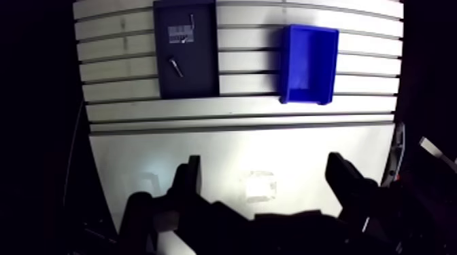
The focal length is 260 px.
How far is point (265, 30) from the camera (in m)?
0.52
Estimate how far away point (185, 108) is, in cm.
57.8
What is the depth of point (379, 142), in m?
0.61
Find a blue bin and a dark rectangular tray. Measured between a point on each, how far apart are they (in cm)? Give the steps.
Blue bin: at (310, 42), depth ≈ 52.3 cm
Dark rectangular tray: at (194, 53), depth ≈ 52.8 cm
Difference across the image ≈ 25.4 cm
Depth difference = 52.8 - 52.3 = 0.5 cm
Total distance = sqrt(difference across the image^2 + depth difference^2) = sqrt(25.4^2 + 0.5^2) = 25.4 cm
